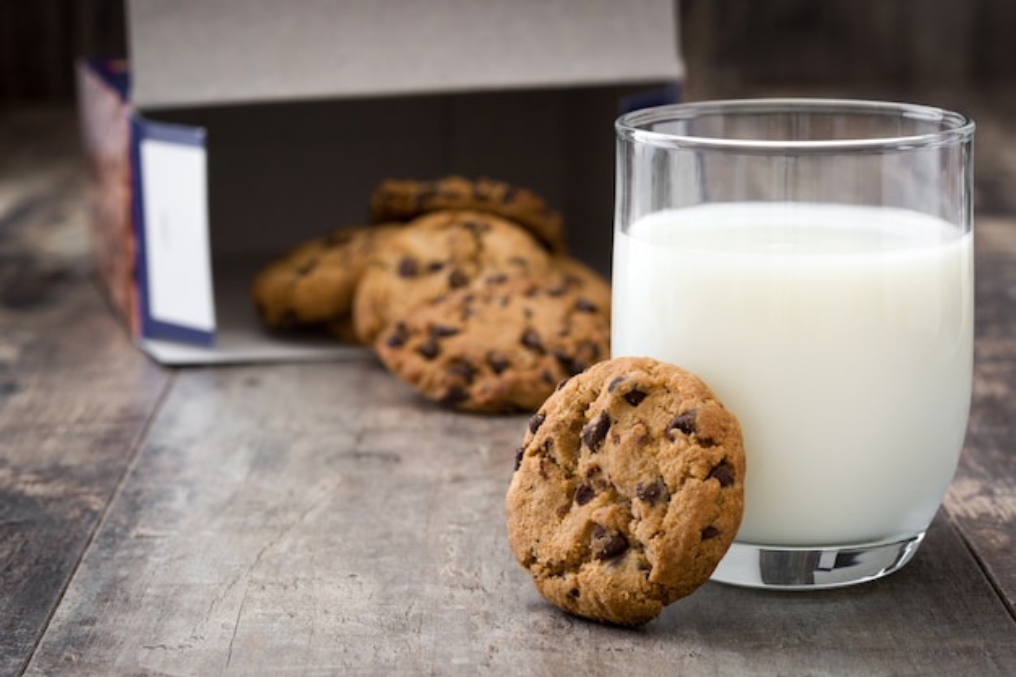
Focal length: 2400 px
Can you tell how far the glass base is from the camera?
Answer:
52.7cm
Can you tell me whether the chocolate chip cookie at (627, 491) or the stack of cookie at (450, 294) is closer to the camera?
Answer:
the chocolate chip cookie
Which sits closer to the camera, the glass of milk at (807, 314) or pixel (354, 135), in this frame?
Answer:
the glass of milk at (807, 314)
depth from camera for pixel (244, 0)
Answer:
74.5cm
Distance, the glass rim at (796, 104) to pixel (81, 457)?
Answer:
21.6cm
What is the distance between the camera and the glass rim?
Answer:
55.6cm
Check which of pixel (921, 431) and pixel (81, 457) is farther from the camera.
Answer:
pixel (81, 457)
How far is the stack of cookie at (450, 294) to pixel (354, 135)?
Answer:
22.8cm
